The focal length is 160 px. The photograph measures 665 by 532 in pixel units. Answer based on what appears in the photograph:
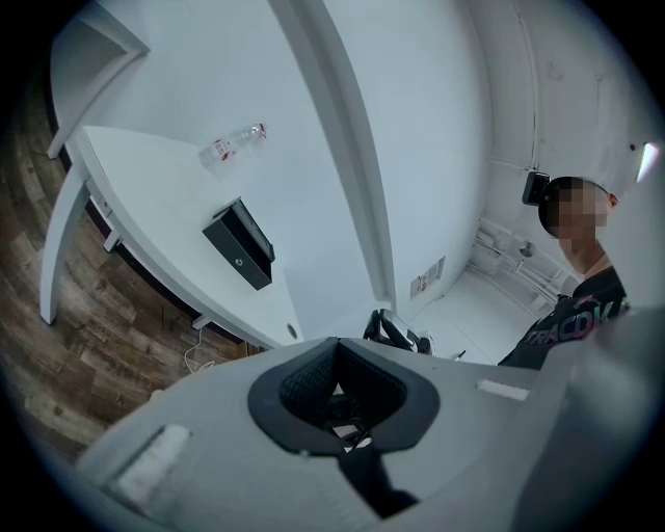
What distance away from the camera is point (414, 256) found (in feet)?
4.051

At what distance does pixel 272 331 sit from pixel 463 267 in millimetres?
2915

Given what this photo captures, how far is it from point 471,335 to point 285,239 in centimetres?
253.9

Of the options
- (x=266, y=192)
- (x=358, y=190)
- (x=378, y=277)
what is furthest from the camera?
(x=378, y=277)

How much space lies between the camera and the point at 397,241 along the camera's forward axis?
104.3 centimetres

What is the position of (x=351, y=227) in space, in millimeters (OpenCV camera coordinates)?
(119, -245, 1007)

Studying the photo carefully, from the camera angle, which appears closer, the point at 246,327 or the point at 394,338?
the point at 394,338

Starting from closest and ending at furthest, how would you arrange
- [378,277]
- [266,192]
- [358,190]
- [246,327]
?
[246,327] → [266,192] → [358,190] → [378,277]

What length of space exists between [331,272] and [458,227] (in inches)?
58.09

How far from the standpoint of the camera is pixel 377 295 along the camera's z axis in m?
1.607

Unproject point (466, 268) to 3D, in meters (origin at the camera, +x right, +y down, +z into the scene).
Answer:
(2.283, 0.074, 2.238)

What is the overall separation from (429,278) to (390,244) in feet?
3.267

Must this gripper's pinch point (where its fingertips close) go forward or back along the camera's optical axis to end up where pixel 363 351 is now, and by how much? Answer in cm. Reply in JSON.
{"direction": "back", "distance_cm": 2.3}

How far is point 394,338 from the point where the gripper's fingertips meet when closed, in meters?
0.148

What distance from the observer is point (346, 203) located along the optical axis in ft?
2.953

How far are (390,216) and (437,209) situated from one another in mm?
560

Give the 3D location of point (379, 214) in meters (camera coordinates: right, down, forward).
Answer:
(0.291, -0.314, 0.942)

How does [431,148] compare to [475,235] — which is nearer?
[431,148]

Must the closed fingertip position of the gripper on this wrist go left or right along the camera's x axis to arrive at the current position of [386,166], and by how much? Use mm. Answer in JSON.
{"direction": "right", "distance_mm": 261}

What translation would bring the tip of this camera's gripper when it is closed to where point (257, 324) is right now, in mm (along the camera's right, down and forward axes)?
(-193, 93, 235)

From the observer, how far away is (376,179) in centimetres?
76.7

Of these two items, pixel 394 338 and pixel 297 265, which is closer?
pixel 394 338

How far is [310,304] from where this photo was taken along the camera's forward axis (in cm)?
123.5

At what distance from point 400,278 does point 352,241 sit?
1.931ft

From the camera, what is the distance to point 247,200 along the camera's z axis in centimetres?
67.2

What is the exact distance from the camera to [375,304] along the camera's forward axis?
1700mm

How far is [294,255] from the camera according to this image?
94.2cm
